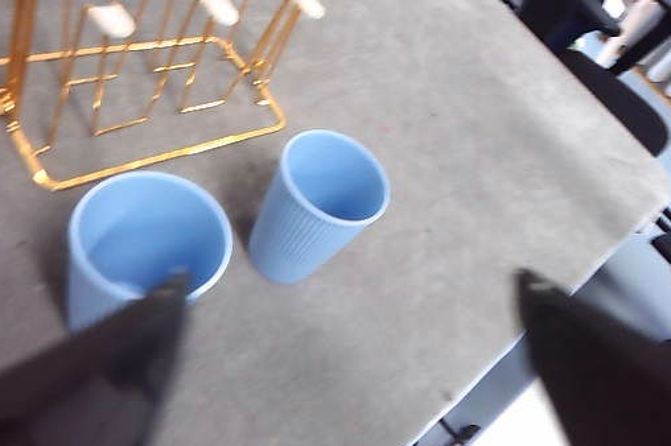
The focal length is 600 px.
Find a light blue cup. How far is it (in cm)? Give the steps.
Location: (330, 191)
Edges: (248, 249), (367, 151)
Span in the image = √((367 − 248)² + (249 − 151)²) = 154 px
Physical span ≈ 12.0 cm
Depth = focal length × physical span / span in the image = 600 × 12.0 / 154 = 46.8 cm
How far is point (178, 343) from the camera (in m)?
0.13
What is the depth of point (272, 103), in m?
0.60
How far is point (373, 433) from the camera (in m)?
0.43
